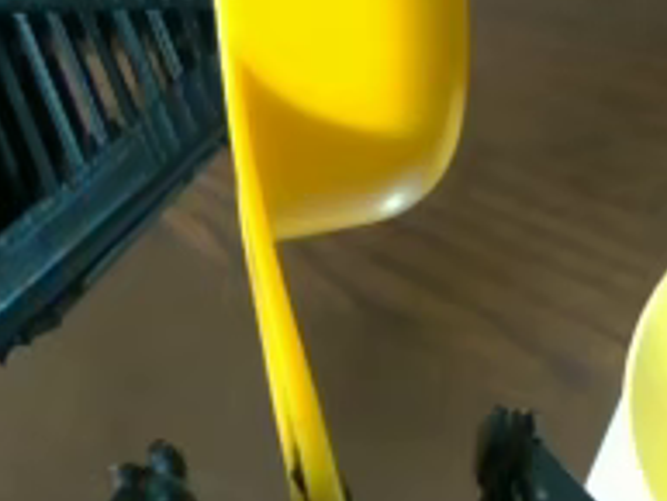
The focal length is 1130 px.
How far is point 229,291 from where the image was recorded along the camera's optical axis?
0.500 metres

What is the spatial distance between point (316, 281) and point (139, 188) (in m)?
0.318

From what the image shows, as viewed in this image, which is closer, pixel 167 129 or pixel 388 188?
pixel 388 188

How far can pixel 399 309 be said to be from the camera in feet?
1.495

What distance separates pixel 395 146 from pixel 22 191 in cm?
6.6

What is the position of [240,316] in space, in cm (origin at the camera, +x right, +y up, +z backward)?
(-4.1, -2.8, -49.2)

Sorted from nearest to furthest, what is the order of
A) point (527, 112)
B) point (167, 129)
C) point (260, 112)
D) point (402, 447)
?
point (260, 112) → point (167, 129) → point (402, 447) → point (527, 112)

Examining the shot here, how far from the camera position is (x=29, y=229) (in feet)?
0.530

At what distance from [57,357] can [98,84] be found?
0.387 meters

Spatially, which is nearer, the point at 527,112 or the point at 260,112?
the point at 260,112

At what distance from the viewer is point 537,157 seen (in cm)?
45.2

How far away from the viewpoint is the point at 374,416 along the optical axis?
0.443 meters

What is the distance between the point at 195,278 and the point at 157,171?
352mm

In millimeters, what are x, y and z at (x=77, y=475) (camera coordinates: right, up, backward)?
(-114, -98, -504)

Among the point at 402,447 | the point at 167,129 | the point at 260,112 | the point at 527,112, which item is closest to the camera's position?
the point at 260,112

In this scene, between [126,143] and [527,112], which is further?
[527,112]

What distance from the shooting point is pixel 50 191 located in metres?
0.171

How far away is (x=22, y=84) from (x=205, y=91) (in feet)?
0.095

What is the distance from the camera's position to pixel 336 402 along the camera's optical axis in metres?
0.454

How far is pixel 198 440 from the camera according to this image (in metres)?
0.478

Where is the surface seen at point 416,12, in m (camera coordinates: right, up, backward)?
(0.010, 0.029, -0.134)

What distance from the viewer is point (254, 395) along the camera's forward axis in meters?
0.473

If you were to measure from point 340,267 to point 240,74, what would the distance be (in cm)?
35.0
